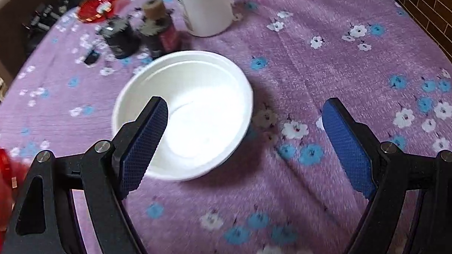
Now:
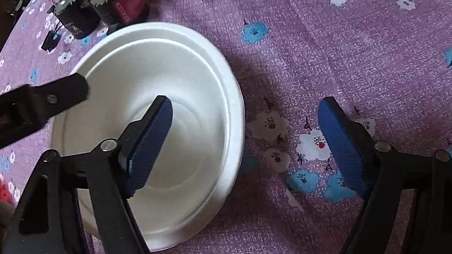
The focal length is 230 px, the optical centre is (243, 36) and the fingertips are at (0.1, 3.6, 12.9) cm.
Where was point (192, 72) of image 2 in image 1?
[221, 83]
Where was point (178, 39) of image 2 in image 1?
[214, 62]
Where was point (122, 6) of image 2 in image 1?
[165, 38]
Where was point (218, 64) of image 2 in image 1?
[240, 78]
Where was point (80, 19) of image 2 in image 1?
[124, 43]
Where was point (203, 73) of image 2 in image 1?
[229, 82]
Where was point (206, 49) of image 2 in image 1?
[233, 69]
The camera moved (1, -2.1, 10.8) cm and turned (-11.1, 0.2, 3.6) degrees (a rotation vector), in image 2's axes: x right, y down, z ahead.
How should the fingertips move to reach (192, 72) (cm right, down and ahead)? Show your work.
Match in image 1: (221, 83)
Lens distortion: small
Corrected for the turn = (221, 83) rotated by (11.1, -0.2, -3.6) degrees = (222, 39)
Shift in y = 39 - 72 = -33 px
Pixels from centre = 39 - 36 = 3 px
Depth = (focal length × move down - pixels from centre × move ahead) / shift = (230 × (-2.1) - 3 × 10.8) / (-33) = (-483 - 32.4) / (-33) = -515.4 / (-33) = 15.6 cm
Right of the camera ≈ -3.6 cm
Down from the camera ≈ 2.5 cm
From the fingertips = (right, down, depth) - fingertips = (-3.6, 2.5, 15.6) - (0.1, 3.6, 12.9) = (-3.7, -1.1, 2.7) cm
Between the fingers? no
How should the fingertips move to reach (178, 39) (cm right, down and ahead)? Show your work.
Match in image 1: (214, 62)
Lens distortion: small
Corrected for the turn = (214, 62) rotated by (11.1, -0.2, -3.6) degrees = (214, 19)
Shift in x = 214 - 178 = 36 px
Pixels from centre = 214 - 243 = -29 px
Depth = (focal length × move right - pixels from centre × move ahead) / shift = (230 × 1 - (-29) × 10.8) / 36 = (230 - (-313.2)) / 36 = 543.2 / 36 = 15.1 cm
Right of the camera ≈ -4.4 cm
Down from the camera ≈ 0.1 cm
From the fingertips = (right, down, depth) - fingertips = (-4.4, 0.1, 15.1) - (0.1, 3.6, 12.9) = (-4.5, -3.5, 2.2) cm
Between the fingers? no
